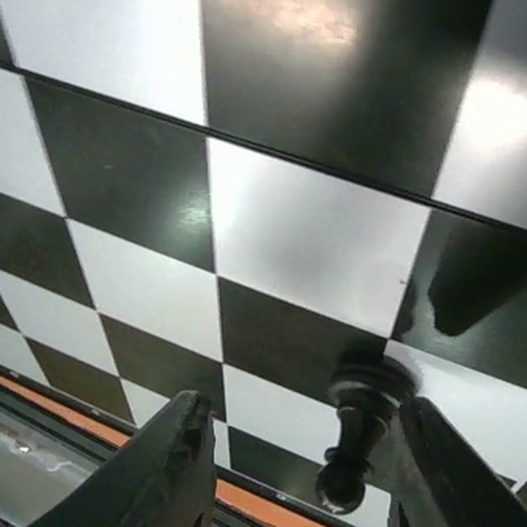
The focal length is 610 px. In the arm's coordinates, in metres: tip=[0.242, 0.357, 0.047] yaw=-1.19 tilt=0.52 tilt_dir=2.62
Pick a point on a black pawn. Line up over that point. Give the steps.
Black pawn: pixel (368, 391)
Where the gripper would land: (345, 340)
Error right in the picture: about 0.006 m
Error up in the picture: about -0.008 m
Picture right, in the arm's axes = (cos(yaw), sin(yaw)) = (cos(-1.19), sin(-1.19)) = (0.372, -0.928)
Picture up, in the arm's axes = (-sin(yaw), cos(yaw)) = (0.928, 0.372)
Move = error right * picture right + error up * picture up = 0.006 * (0.372, -0.928) + (-0.008) * (0.928, 0.372) = (-0.005, -0.009) m
Goal = tip + move = (0.242, 0.357) + (-0.005, -0.009) = (0.237, 0.348) m
Distance to move = sqrt((-0.005)^2 + (-0.009)^2) = 0.010 m
Lined up to begin with (within 0.02 m)? 0.010 < 0.02, so yes
